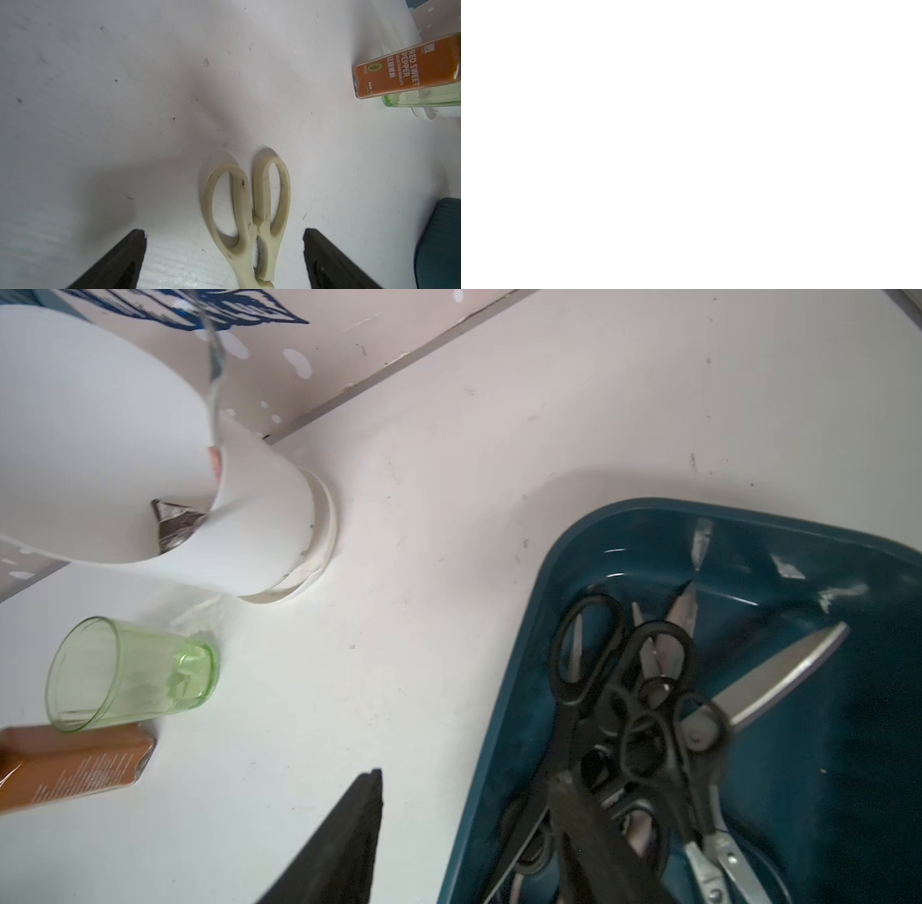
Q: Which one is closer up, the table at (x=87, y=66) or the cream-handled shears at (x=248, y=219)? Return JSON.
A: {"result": "table"}
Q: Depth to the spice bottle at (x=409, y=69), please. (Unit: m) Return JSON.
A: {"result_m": 0.188}
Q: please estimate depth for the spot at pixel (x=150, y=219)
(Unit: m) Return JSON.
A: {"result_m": 0.112}
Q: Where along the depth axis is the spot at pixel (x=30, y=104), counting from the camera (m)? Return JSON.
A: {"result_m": 0.083}
